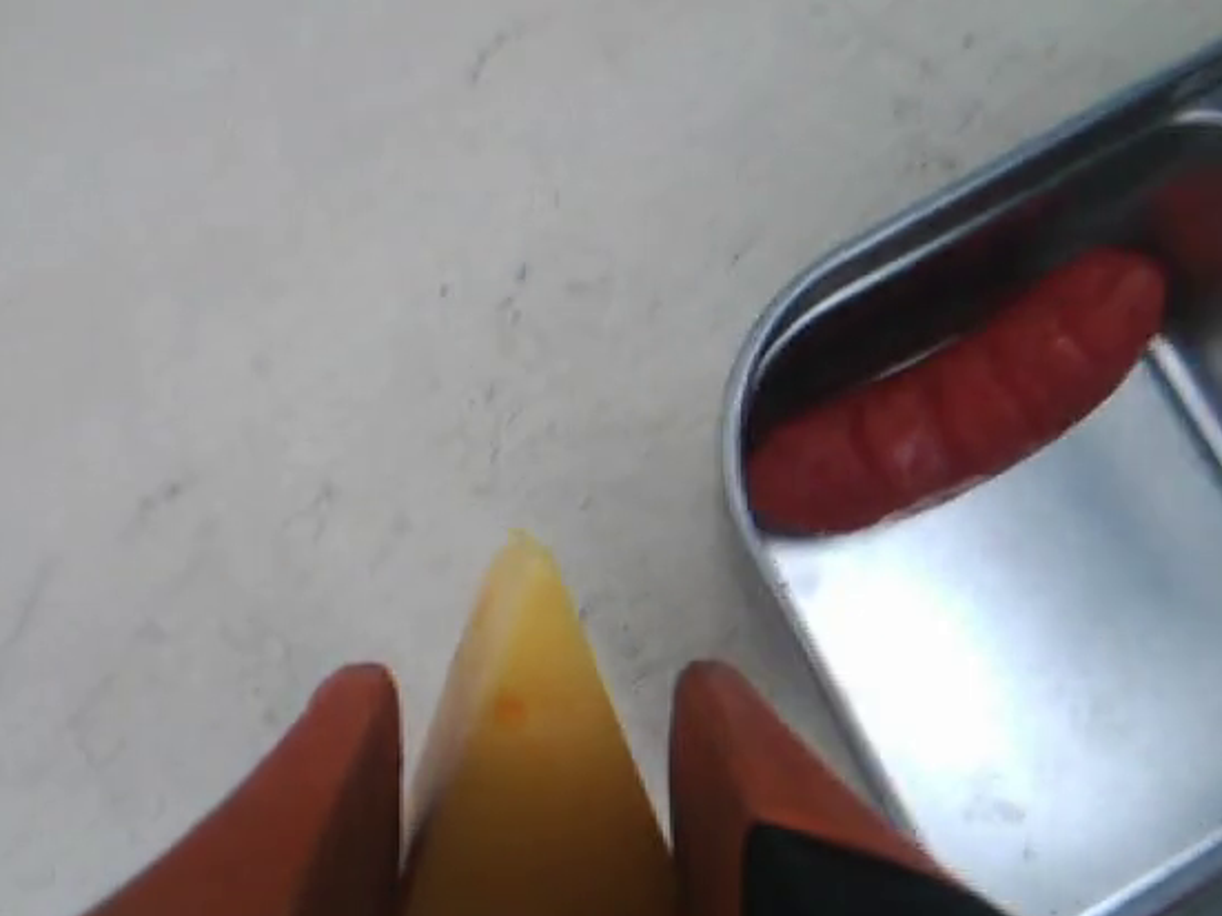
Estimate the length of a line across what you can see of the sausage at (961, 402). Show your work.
True span ≈ 2.7 cm
Edges: (934, 353), (1002, 473)
Apparent span = √((1002 − 934)² + (473 − 353)²) = 138 px
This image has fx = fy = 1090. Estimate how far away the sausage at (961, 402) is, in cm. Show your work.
Depth = focal length × true span / apparent span = 1090 × 2.7 / 138 = 21.3 cm
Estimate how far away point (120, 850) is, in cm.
22.1
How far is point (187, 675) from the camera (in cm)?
22.7
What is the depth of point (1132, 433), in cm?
23.8
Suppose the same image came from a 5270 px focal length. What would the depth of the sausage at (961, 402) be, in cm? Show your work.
Depth = focal length × true span / apparent span = 5270 × 2.7 / 138 = 103.1 cm
